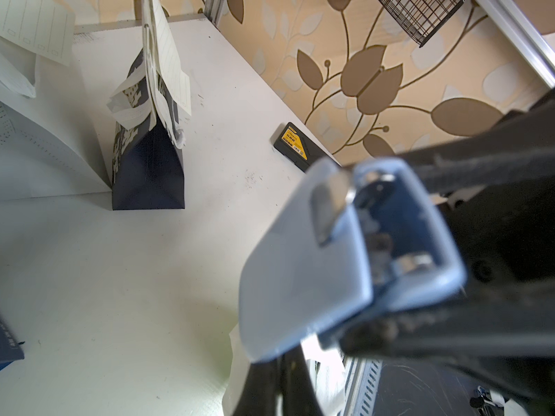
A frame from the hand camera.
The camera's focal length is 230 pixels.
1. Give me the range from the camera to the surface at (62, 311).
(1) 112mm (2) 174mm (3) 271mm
(3) 271mm
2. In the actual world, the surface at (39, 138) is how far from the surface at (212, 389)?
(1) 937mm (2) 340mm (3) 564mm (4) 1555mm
(2) 340mm
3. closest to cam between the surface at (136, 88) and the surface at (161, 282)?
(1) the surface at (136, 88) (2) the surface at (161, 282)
(1) the surface at (136, 88)
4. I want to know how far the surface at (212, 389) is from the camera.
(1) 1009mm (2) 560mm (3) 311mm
(3) 311mm
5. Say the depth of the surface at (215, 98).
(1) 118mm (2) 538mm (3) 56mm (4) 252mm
(2) 538mm
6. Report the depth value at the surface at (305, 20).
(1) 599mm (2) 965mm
(1) 599mm
